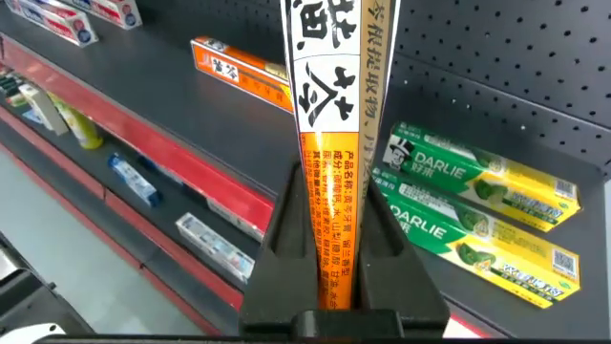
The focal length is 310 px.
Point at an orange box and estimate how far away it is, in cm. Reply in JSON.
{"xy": [244, 71], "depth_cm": 43.1}
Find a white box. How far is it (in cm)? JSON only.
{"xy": [36, 98], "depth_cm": 84.7}
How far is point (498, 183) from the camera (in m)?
0.31
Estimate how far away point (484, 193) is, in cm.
32.2
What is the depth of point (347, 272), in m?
0.08
